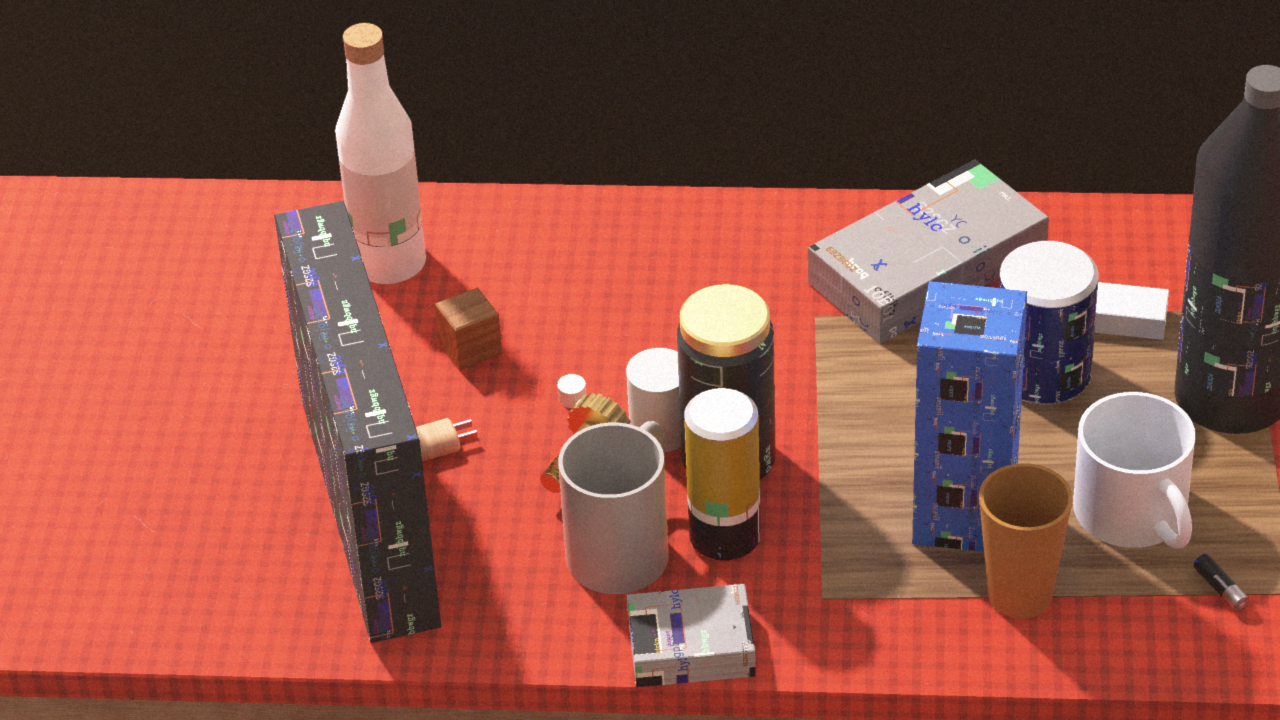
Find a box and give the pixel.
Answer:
(359, 421)

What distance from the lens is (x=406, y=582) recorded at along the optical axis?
96.22 inches

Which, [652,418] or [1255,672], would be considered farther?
[652,418]

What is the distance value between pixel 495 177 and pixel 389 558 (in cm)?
84.9

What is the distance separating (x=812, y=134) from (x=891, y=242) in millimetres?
455

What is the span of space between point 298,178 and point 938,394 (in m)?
0.992

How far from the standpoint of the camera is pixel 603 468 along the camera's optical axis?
2517 millimetres

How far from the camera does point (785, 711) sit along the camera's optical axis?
2.442 meters

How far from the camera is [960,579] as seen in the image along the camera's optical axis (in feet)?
8.201

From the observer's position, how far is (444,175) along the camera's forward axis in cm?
321.4

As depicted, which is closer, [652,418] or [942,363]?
[942,363]

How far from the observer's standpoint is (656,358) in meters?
2.590

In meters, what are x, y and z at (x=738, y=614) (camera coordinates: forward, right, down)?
(2.447, 0.071, 0.182)

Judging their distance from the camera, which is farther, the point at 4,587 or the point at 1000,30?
the point at 1000,30

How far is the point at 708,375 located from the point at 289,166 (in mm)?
844

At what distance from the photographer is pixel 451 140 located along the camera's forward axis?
318.3 centimetres

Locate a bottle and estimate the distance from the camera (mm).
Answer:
(378, 164), 2672 mm

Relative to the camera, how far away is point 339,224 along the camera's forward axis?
2.518 m

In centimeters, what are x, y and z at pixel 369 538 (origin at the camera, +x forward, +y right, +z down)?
(240.4, -19.0, 12.6)
